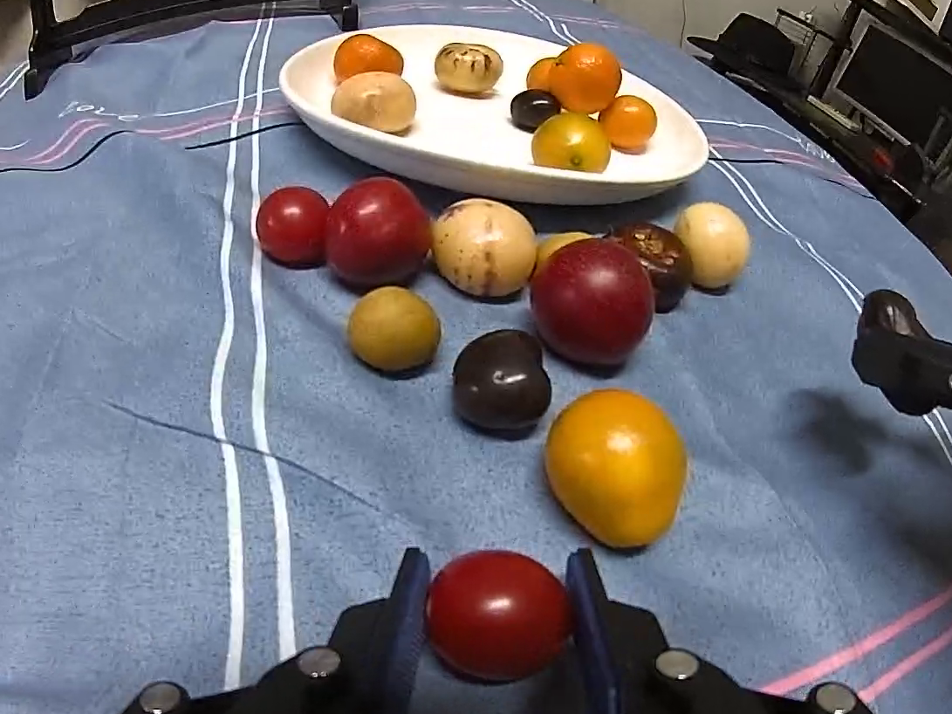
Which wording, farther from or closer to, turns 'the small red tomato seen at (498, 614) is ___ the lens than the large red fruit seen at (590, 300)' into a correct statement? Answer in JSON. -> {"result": "closer to"}
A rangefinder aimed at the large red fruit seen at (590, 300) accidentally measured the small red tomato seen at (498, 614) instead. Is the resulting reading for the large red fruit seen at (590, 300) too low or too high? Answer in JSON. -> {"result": "too low"}
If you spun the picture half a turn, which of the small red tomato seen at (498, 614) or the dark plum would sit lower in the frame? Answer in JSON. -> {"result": "the dark plum"}
